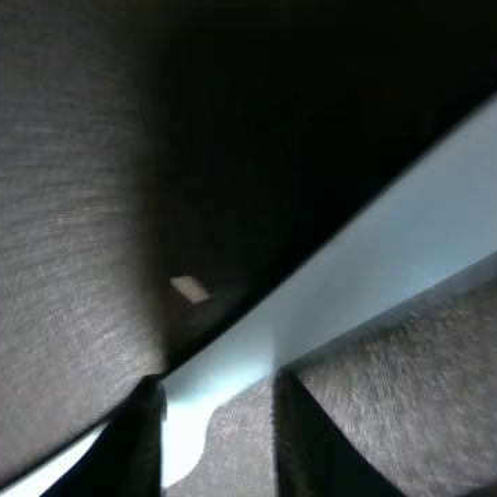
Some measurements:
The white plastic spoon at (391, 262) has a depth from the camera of 9 cm.
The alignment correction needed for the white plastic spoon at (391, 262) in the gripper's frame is 3 cm to the right and 3 cm up.
